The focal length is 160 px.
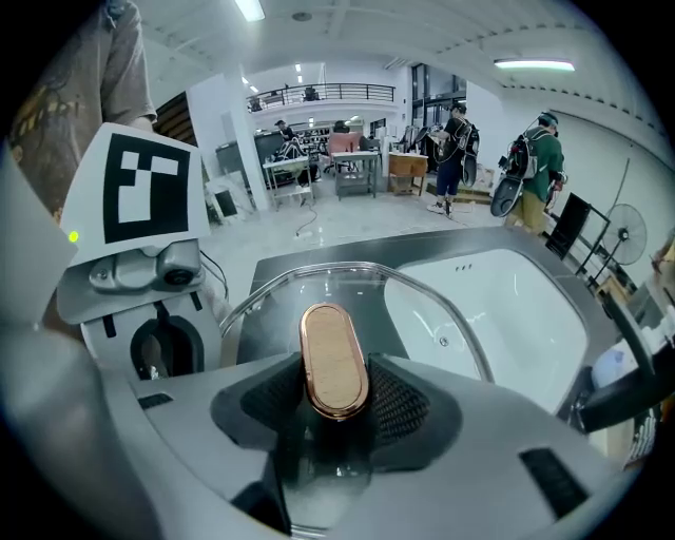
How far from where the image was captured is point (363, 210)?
2.35m

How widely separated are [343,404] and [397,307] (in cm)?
14.6

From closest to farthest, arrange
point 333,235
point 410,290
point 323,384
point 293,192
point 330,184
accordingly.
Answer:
point 323,384
point 410,290
point 333,235
point 293,192
point 330,184

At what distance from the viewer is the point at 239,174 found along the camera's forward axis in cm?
203.3

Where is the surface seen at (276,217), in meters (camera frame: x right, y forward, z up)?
(-0.957, 2.339, 0.896)

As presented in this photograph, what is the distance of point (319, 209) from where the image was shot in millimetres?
2447

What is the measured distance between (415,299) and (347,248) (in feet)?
0.48

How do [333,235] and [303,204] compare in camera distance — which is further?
[303,204]

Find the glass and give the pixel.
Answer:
(315, 287)

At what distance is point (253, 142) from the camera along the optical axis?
186.4cm

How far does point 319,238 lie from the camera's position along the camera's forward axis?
1.85 meters

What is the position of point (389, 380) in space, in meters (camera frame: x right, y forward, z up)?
(0.027, 0.070, -0.054)

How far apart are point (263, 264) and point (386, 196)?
3.07 metres

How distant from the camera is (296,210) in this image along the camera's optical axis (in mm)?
2462

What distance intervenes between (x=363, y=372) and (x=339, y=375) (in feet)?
0.05

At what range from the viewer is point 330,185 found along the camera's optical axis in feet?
10.73

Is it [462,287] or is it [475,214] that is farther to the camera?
[475,214]

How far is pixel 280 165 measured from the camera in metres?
1.98
